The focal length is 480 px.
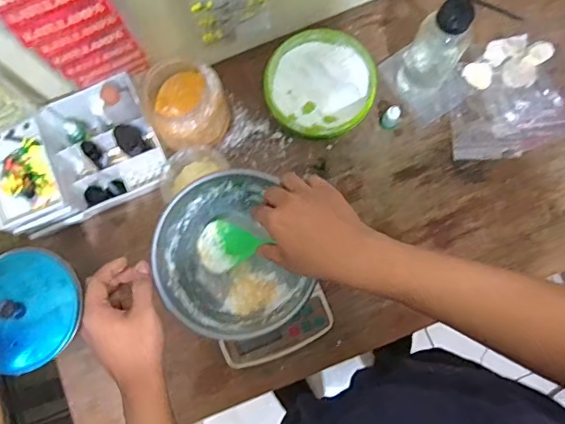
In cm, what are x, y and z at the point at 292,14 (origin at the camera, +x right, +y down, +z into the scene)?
(1.3, -28.0, 67.8)

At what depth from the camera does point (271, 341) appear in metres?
0.66

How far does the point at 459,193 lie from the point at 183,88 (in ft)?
1.44

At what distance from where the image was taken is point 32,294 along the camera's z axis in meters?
0.60

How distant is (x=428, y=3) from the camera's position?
0.77m

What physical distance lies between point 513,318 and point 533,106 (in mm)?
455

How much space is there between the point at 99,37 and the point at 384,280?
408 millimetres

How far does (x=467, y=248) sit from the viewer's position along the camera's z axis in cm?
71.4

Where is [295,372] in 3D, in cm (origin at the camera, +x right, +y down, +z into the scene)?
(1.8, 22.8, 68.2)

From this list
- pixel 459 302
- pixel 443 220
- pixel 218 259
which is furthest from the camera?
pixel 443 220

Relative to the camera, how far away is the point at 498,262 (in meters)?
0.70

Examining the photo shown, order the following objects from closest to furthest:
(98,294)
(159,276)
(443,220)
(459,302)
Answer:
(459,302) → (98,294) → (159,276) → (443,220)

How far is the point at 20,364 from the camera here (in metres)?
0.56

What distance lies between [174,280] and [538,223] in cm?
52.8

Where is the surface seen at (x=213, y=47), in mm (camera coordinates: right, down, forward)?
(-96, -227, 660)

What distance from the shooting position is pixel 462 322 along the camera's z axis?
0.40 m

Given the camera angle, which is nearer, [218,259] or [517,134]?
[218,259]

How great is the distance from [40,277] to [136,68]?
312 millimetres

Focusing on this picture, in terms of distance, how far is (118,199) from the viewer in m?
0.71

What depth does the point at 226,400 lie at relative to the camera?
0.67 m

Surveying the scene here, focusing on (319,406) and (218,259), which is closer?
(319,406)

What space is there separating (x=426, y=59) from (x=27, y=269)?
1.998 ft

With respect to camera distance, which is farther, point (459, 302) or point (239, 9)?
point (239, 9)
